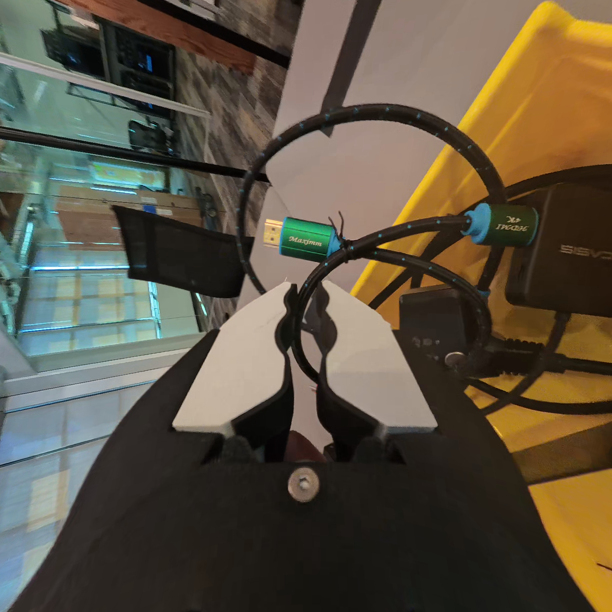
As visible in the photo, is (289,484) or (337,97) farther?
(337,97)

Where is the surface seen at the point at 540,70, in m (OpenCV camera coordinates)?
(0.099, -0.100, 0.109)

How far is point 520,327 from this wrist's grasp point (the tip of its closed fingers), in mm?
169

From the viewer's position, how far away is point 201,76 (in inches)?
137.33

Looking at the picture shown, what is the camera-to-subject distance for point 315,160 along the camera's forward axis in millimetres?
392

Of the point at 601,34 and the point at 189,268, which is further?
the point at 189,268

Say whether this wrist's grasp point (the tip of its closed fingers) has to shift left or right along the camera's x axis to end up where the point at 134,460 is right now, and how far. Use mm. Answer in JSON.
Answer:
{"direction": "left", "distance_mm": 38}

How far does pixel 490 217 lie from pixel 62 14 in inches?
289.22

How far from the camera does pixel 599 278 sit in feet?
0.367

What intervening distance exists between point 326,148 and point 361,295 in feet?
0.895

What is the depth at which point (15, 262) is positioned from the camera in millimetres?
4149

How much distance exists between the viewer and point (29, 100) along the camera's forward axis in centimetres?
384.9

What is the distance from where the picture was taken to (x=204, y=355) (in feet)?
0.272

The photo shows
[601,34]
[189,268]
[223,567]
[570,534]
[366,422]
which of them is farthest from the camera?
[189,268]

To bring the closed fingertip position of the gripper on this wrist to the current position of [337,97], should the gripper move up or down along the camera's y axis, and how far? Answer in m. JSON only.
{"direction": "up", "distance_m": 0.262}

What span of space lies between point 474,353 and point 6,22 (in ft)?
23.166

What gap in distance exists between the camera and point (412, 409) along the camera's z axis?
6.7 cm

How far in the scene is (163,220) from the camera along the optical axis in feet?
2.579

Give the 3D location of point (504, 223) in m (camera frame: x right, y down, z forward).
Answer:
(0.084, -0.035, 0.109)

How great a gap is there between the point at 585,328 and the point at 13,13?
714.1 centimetres

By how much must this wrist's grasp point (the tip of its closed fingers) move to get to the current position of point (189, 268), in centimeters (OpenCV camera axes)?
(-46.0, -13.6, 87.0)

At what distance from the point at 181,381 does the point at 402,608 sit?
0.066m

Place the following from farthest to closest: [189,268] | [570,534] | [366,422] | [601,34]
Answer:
[189,268] > [570,534] > [601,34] > [366,422]

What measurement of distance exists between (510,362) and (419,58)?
10.90 inches

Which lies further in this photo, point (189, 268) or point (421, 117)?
point (189, 268)

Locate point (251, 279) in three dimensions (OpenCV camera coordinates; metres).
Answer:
(-0.044, -0.021, 0.207)

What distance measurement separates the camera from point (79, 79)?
2631mm
